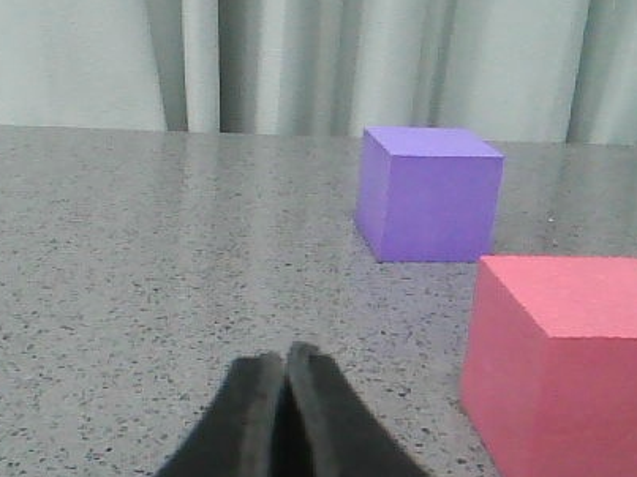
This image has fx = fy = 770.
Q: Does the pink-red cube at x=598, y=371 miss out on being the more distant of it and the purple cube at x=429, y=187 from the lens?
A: yes
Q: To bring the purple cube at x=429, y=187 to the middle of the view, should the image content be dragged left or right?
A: left
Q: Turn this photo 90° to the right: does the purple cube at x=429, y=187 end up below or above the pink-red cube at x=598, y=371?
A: above
